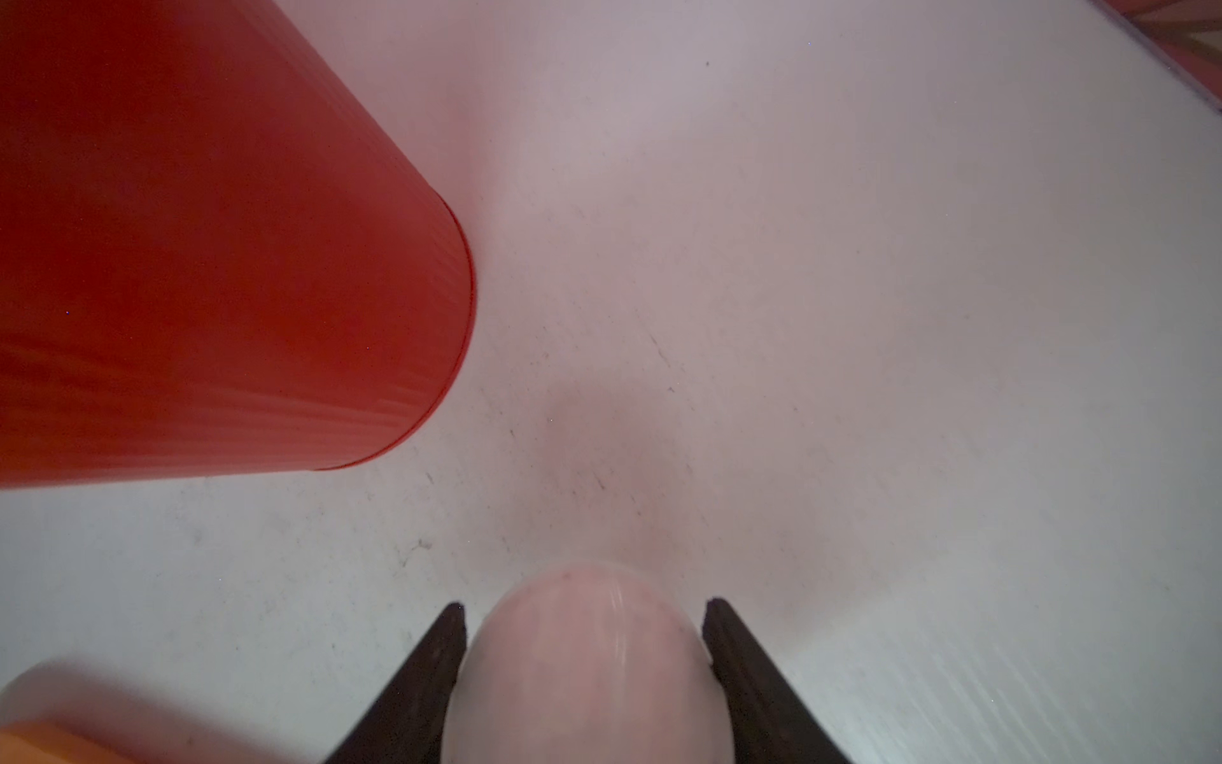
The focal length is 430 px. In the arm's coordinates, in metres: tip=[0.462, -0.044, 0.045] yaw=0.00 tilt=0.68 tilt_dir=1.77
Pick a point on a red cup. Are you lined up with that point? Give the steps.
Red cup: pixel (199, 265)
Going straight down, the gripper lands at: (610, 588)
Gap right in the image ≈ -0.053 m
Gap up in the image ≈ 0.060 m
Image right, in the arm's axes = (cos(yaw), sin(yaw)) = (cos(0.00), sin(0.00)) = (1.000, 0.000)
Image up, in the arm's axes = (-sin(yaw), cos(yaw)) = (0.000, 1.000)
Move = gap right × image right + gap up × image up = -0.053 × (1.000, 0.000) + 0.060 × (0.000, 1.000) = (-0.053, 0.060) m
Target = tip + move = (0.462, -0.044) + (-0.053, 0.060) = (0.409, 0.016) m
Distance to move = √((-0.053)² + 0.060²) = 0.080 m
Lined up (within 0.02 m)? 0.080 ≥ 0.02, so no
